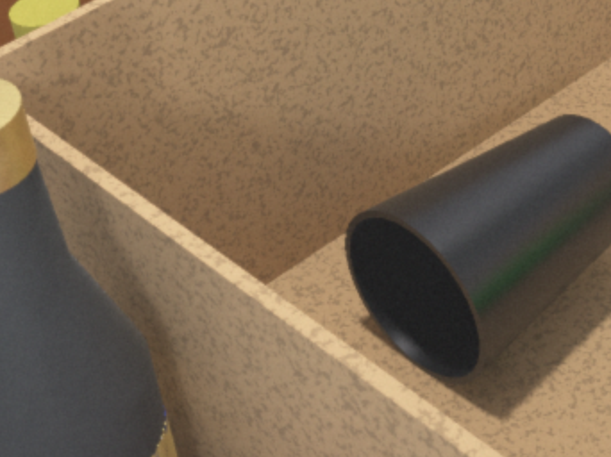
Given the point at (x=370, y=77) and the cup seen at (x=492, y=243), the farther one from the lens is the point at (x=370, y=77).
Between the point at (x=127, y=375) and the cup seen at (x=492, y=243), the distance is 0.186 m.
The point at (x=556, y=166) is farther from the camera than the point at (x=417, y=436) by 0.221 m.
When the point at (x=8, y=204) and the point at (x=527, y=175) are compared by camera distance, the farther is the point at (x=527, y=175).
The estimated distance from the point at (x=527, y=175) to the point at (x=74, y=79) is 0.179 m.
